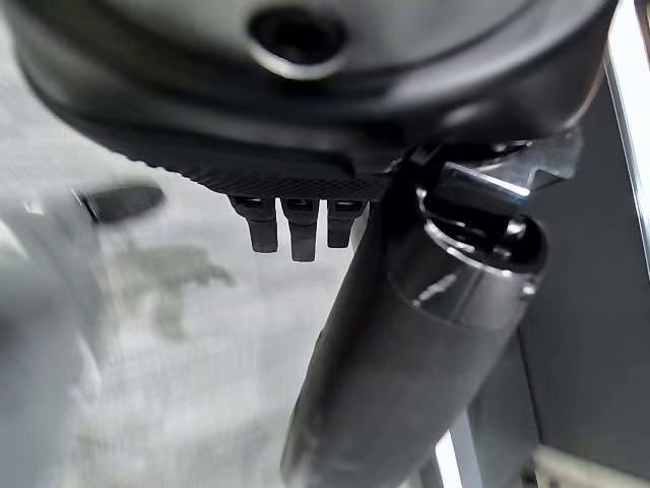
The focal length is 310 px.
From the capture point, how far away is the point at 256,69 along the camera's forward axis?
4.7 centimetres

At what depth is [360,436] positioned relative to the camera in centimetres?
9.0

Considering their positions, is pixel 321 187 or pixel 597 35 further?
pixel 321 187

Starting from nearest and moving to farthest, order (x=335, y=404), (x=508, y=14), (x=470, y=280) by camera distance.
(x=508, y=14), (x=470, y=280), (x=335, y=404)

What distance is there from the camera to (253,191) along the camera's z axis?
84 mm

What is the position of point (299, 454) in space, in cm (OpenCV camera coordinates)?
(-1.4, 6.7, 10.6)

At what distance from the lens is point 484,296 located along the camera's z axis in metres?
0.064

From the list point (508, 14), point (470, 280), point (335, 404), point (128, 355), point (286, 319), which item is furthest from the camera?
point (286, 319)

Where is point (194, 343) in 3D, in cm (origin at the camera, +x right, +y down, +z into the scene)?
(-26.4, 15.6, 56.7)

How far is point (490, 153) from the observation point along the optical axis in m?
0.063

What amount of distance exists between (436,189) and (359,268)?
28 millimetres

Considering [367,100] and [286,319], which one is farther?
[286,319]

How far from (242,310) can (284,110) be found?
1.977 feet

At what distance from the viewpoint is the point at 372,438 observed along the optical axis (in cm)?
8.9

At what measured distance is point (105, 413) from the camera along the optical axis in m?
0.499

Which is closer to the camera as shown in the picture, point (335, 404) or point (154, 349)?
point (335, 404)

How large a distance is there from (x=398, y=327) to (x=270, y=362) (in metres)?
0.612

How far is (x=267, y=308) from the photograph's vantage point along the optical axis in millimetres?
636

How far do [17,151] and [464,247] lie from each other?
0.673m

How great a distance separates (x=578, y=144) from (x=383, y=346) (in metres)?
0.063

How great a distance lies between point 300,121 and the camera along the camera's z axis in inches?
2.07

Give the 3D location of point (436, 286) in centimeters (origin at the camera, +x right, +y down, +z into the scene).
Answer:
(2.1, 0.6, 6.5)

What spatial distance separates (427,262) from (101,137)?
0.067 meters
